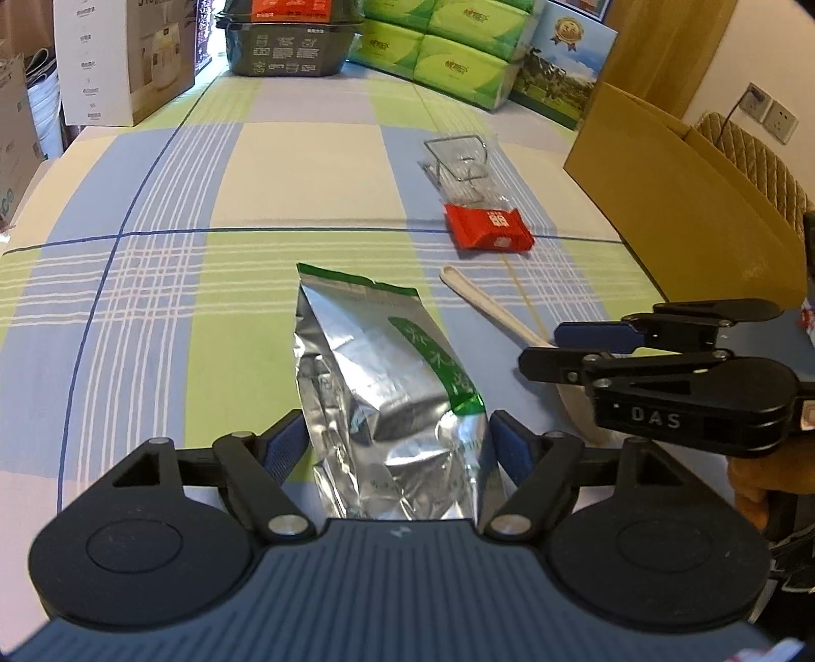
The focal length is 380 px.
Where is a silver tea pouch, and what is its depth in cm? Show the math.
Position in the image: (387, 387)
Opposite edges: (302, 407), (469, 377)
Size in the image = sqrt((469 - 302)^2 + (407 - 377)^2) = 170 px
True size: about 6.4 cm
Depth = focal length * true size / size in the image = 380 * 6.4 / 170 = 14.3 cm
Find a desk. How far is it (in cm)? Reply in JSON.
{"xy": [179, 285], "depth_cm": 20.2}
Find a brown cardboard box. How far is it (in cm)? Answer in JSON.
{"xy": [683, 204], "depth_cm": 26.4}
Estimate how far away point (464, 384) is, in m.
0.143
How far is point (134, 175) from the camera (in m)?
0.251
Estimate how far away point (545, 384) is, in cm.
21.6
